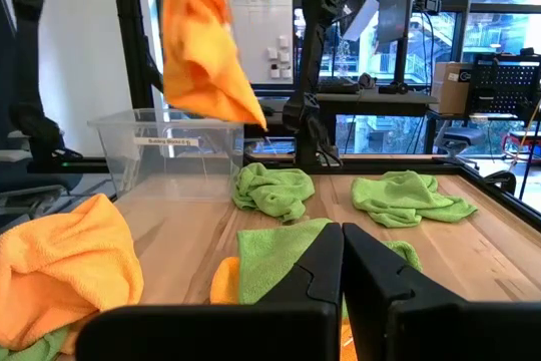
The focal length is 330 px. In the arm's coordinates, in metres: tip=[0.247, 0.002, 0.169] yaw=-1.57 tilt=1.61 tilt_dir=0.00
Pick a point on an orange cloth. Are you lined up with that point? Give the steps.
Orange cloth: pixel (223, 289)
Where the gripper would land, going straight down: below the picture
Offset right in the picture ≈ -0.103 m
Offset up in the picture ≈ 0.198 m
Picture right, in the arm's axes = (cos(yaw), sin(yaw)) = (cos(-1.57), sin(-1.57)) = (0.001, -1.000)
Picture up, in the arm's axes = (-sin(yaw), cos(yaw)) = (1.000, 0.001)
Move = offset right × picture right + offset up × picture up = -0.103 × (0.001, -1.000) + 0.198 × (1.000, 0.001) = (0.198, 0.103) m
Target = tip + move = (0.247, 0.002) + (0.198, 0.103) = (0.445, 0.105) m
Distance to move = √(0.198² + 0.103²) = 0.223 m
Lined up (within 0.02 m)? 0.223 ≥ 0.02, so no
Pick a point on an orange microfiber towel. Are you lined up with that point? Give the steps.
Orange microfiber towel: pixel (63, 267)
Where the gripper would land, going straight down: below the picture
Offset right in the picture ≈ -0.233 m
Offset up in the picture ≈ 0.153 m
Picture right, in the arm's axes = (cos(yaw), sin(yaw)) = (cos(-1.57), sin(-1.57)) = (0.001, -1.000)
Picture up, in the arm's axes = (-sin(yaw), cos(yaw)) = (1.000, 0.001)
Move = offset right × picture right + offset up × picture up = -0.233 × (0.001, -1.000) + 0.153 × (1.000, 0.001) = (0.153, 0.233) m
Target = tip + move = (0.247, 0.002) + (0.153, 0.233) = (0.400, 0.235) m
Distance to move = √(0.153² + 0.233²) = 0.279 m
Lined up (within 0.02 m)? 0.279 ≥ 0.02, so no
